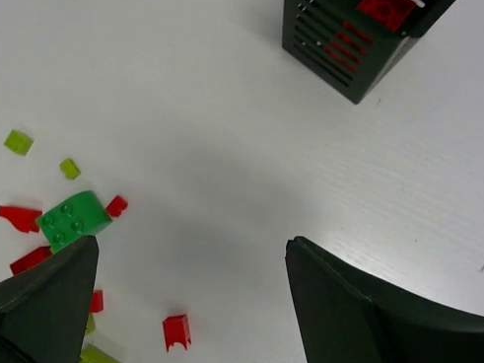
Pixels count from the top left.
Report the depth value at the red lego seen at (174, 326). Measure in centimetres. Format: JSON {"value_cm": 28.5}
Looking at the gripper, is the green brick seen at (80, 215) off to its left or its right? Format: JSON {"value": "left"}
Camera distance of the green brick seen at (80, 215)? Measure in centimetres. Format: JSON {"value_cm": 29.9}
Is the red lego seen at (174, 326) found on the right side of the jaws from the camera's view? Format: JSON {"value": false}
